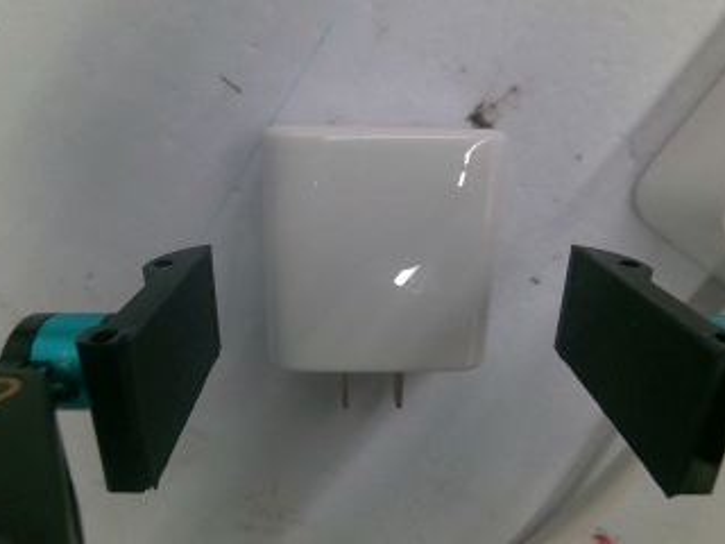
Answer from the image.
How far into the scene is the glossy white square plug adapter @ (x=384, y=248), counting from the camera?
Answer: 90 millimetres
need distance the spot at pixel (x=499, y=302) to the spot at pixel (x=667, y=23)
Answer: 73 millimetres
I need to know which of the spot at pixel (x=683, y=41) and the spot at pixel (x=431, y=459) is farther from the camera.
Answer: the spot at pixel (x=431, y=459)
So how far away from us is the spot at pixel (x=519, y=415) in this picture?
Answer: 136 millimetres
In three-dimensional space, how far apart are the spot at pixel (x=519, y=415) and the glossy white square plug adapter @ (x=384, y=248)?
Answer: 74 millimetres
